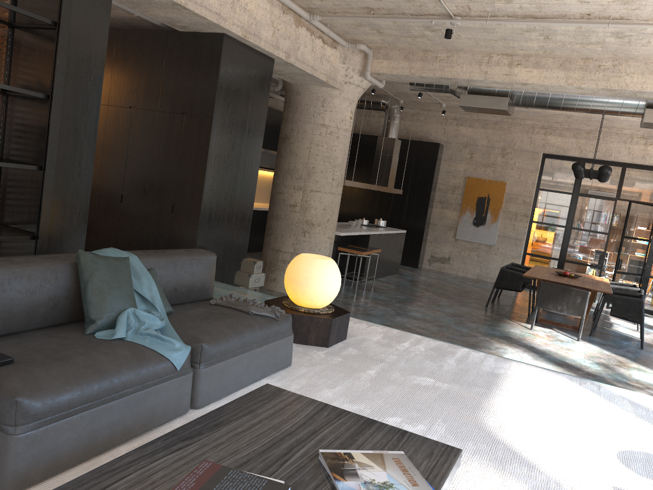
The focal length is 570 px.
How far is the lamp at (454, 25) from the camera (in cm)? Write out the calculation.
Edges: (457, 17), (447, 39)
Actual size ≈ 25.2 cm
Apparent size = √((457 - 447)² + (39 - 17)²) = 24 px
Depth = focal length × actual size / apparent size = 570 × 25.2 / 24 = 598.5 cm
